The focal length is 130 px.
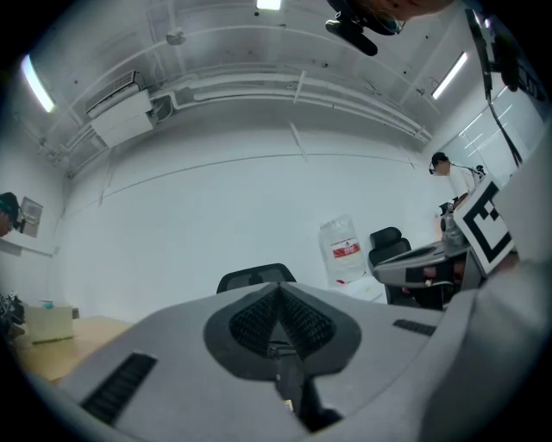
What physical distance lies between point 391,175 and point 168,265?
2620 mm

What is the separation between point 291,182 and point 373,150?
1.500m

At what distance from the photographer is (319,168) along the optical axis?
1.217 m

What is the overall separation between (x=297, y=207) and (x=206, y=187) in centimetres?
78.1

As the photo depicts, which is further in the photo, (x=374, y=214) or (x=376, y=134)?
(x=376, y=134)

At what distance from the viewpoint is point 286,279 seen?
0.501 meters

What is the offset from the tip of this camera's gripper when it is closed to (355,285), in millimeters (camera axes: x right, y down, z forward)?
(484, 350, 586)

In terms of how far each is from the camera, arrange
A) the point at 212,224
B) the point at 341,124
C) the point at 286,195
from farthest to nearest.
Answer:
the point at 341,124 > the point at 286,195 > the point at 212,224

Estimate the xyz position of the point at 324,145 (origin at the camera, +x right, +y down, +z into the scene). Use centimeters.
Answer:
(55.6, -87.9, 135.0)

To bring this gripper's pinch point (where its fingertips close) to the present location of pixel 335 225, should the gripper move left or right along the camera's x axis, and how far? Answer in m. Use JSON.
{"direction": "right", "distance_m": 0.376}

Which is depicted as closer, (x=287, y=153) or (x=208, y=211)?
(x=208, y=211)

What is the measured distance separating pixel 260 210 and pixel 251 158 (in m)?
0.542

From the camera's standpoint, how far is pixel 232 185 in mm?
1045

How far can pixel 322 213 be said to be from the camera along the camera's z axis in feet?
3.490

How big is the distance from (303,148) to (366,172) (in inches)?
31.33

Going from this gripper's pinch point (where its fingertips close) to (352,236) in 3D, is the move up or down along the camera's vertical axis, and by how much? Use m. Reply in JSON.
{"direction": "down", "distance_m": 0.051}

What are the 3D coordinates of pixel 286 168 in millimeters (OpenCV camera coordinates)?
(91, -484, 1163)

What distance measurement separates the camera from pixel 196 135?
1191mm

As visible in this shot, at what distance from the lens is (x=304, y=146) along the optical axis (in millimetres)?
1294

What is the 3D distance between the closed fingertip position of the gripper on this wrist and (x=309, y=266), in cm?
88.9

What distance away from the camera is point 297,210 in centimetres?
104.6

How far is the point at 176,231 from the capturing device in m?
0.871

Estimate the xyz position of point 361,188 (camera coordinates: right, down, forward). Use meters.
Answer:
(0.896, -0.340, 1.219)

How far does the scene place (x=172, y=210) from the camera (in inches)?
36.01

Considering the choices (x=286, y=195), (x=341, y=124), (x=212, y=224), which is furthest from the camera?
(x=341, y=124)

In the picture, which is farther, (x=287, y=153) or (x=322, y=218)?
(x=287, y=153)

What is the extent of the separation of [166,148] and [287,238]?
1626 millimetres
